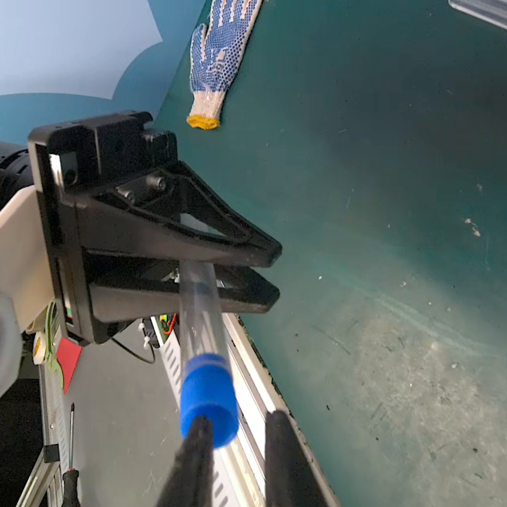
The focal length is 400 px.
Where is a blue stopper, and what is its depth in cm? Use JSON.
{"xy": [207, 398], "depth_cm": 9.8}
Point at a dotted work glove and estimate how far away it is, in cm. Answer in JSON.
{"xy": [219, 41], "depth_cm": 53.3}
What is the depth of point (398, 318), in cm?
27.5
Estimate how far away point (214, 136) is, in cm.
50.9
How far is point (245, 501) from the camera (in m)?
0.352
